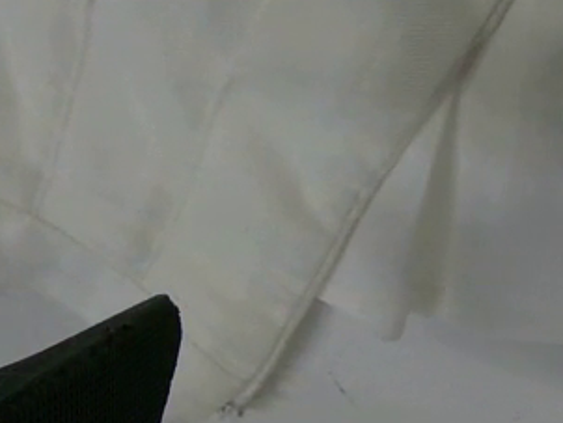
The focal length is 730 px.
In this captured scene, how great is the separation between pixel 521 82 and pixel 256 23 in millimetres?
73

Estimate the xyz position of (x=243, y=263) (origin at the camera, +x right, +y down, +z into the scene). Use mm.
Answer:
(-11, 16, 233)

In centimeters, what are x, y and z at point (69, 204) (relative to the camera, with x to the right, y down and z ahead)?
(-6.8, -0.2, 25.8)

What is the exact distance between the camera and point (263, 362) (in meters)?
0.239

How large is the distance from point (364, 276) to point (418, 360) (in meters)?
0.033

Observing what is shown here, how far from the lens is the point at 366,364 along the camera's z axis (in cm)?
23.3

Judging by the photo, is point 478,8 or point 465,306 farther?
point 465,306

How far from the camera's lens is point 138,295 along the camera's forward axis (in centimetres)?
25.7

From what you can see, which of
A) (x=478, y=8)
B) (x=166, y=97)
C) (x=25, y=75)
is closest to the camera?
(x=478, y=8)

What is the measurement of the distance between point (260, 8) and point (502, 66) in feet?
0.219

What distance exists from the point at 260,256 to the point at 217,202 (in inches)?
0.83

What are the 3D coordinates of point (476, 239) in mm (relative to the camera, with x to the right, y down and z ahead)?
(54, 8, 197)

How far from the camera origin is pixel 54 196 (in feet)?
0.851

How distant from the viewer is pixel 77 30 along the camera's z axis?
230mm

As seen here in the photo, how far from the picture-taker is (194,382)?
0.250 metres

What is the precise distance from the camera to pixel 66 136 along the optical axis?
24.9 cm

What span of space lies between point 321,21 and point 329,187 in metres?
0.047

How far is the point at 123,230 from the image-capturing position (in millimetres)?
253

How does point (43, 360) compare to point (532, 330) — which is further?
point (532, 330)

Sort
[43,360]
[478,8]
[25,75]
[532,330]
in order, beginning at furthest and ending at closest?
[25,75] → [532,330] → [478,8] → [43,360]

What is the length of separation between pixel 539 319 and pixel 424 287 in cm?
3.4

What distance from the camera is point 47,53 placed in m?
0.239

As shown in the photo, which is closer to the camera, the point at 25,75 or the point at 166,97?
the point at 166,97
